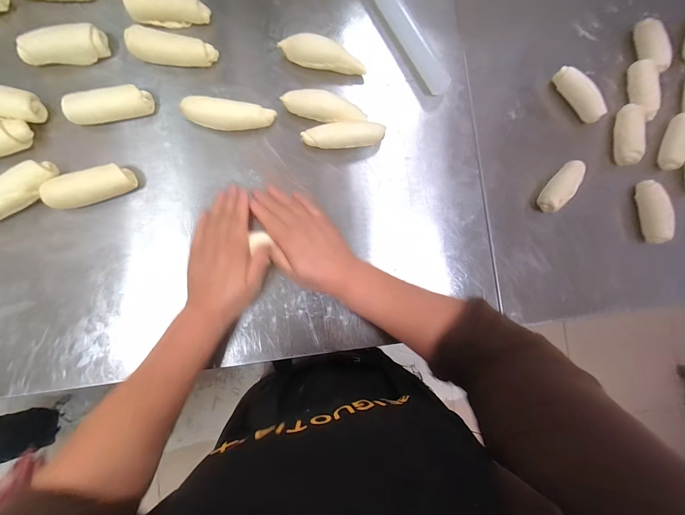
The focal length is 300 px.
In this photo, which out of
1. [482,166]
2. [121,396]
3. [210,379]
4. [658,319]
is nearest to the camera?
[121,396]

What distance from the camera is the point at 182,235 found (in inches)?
15.04

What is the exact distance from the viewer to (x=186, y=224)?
1.256ft

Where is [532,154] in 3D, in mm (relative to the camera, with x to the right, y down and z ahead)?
(287, -155, 458)

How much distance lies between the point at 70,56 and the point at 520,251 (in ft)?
2.10

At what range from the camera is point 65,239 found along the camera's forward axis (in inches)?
14.43

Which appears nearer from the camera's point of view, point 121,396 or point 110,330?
point 121,396

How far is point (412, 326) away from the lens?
0.34 meters

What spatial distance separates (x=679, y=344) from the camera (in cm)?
30.7

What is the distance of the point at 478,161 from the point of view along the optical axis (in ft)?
1.47

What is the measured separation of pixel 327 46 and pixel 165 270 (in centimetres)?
36.2

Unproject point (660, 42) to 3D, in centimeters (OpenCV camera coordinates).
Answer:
(49.2, -33.1, 47.0)

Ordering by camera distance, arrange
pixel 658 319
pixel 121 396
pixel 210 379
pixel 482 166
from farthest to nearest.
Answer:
1. pixel 210 379
2. pixel 482 166
3. pixel 658 319
4. pixel 121 396

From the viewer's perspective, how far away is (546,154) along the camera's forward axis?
0.46 m

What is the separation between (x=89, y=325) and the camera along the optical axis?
1.176 ft

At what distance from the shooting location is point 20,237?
0.36m

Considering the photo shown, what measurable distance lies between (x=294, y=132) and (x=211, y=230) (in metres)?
0.17

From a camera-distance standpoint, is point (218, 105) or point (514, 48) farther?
point (514, 48)

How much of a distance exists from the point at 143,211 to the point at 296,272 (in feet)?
0.69

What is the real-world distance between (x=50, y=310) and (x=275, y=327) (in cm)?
26.0

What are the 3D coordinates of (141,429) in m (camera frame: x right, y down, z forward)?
(-0.170, 0.145, 0.256)

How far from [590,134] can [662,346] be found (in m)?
0.34

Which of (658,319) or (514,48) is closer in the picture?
(658,319)
